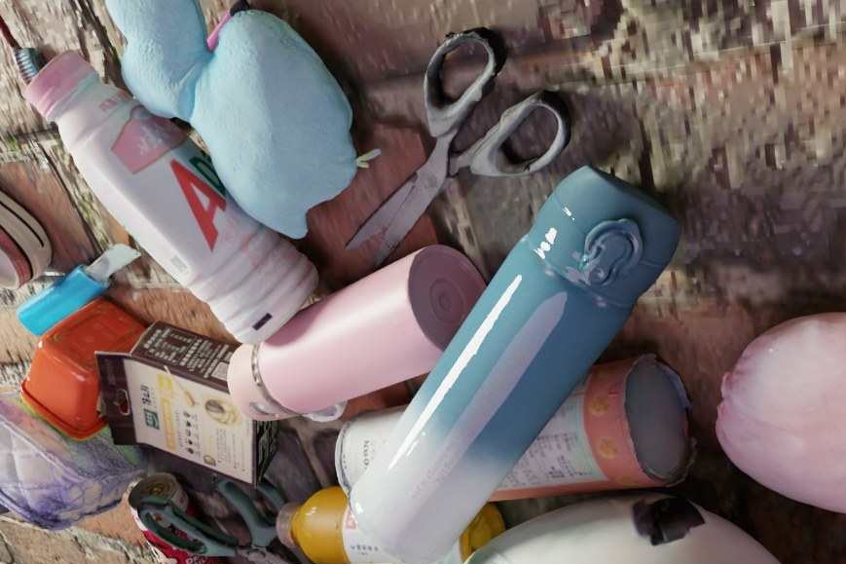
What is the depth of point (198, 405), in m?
0.661
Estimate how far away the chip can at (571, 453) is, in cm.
52.8
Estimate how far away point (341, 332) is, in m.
0.525
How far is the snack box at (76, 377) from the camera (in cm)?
71.6
